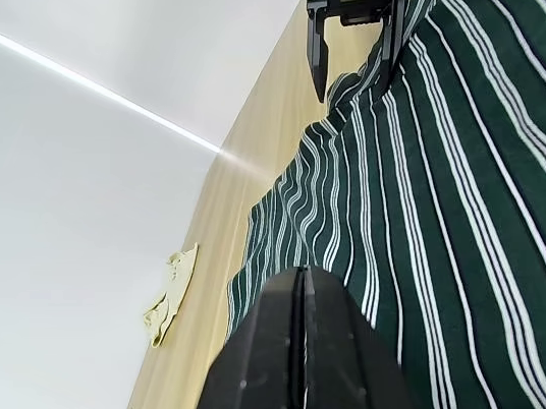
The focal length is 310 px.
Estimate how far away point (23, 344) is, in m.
0.58
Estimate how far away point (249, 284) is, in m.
0.36
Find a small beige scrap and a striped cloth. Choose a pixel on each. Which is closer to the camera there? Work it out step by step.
Small beige scrap: pixel (158, 318), depth: about 69.5 cm
Striped cloth: pixel (454, 192), depth: about 17.8 cm
Compare the depths: 17.8 < 69.5
Closer: striped cloth
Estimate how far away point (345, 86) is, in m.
0.34
